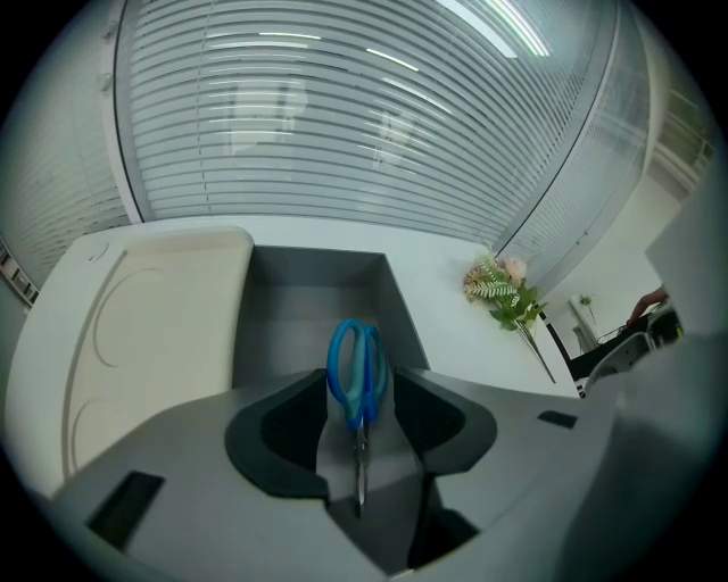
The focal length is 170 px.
[request] Tell which is farther away: the open dark grey container at [307, 306] or pixel [379, 209]. Reply in plain English.
[reply] Pixel [379, 209] is further.
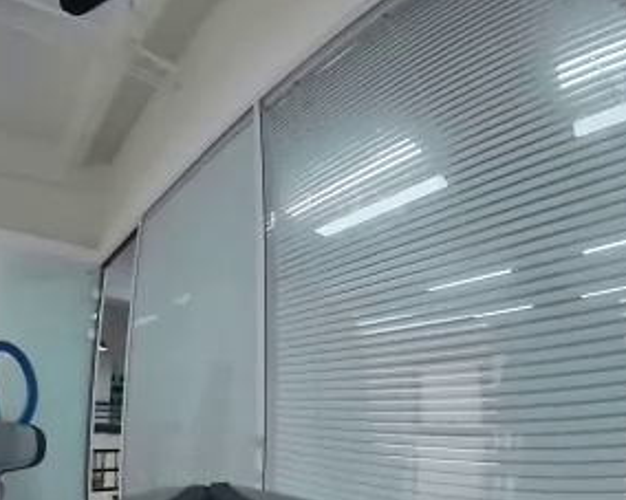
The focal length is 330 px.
[request] Tell which is farther away: pixel [375, 238] or pixel [113, 113]. Reply in plain English.
[reply] Pixel [113, 113] is further.
